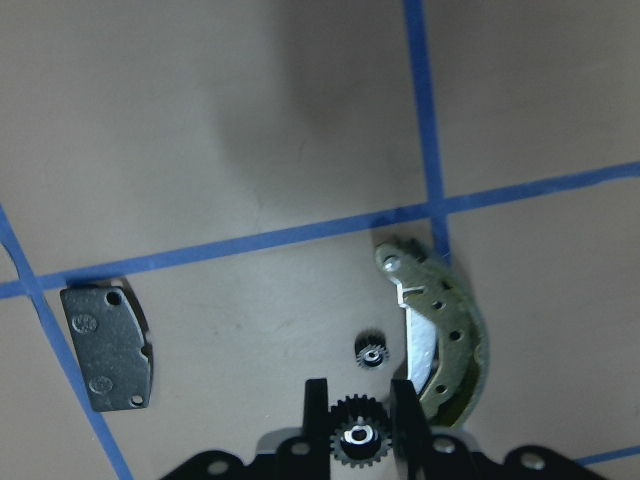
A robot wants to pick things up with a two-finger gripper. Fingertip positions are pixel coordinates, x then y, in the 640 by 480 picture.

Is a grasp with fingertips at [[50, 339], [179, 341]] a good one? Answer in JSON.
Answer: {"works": true}

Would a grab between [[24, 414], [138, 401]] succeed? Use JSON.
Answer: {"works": false, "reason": "finger_hits_object"}

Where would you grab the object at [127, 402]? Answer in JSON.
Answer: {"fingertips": [[65, 348], [167, 345]]}

